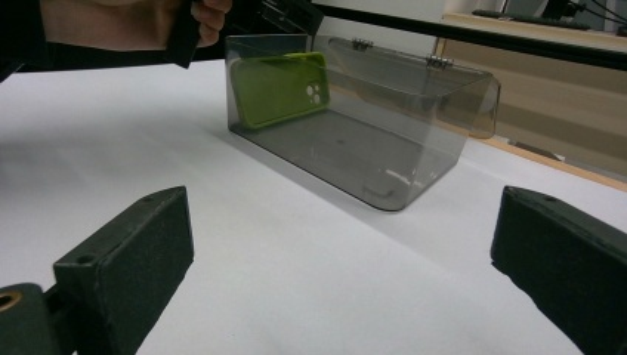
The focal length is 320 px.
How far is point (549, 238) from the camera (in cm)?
7.4
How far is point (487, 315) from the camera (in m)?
0.183
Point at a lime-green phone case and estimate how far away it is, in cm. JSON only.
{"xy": [280, 83], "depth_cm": 28.5}
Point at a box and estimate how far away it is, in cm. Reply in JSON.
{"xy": [367, 111], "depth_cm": 23.6}
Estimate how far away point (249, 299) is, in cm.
17.6
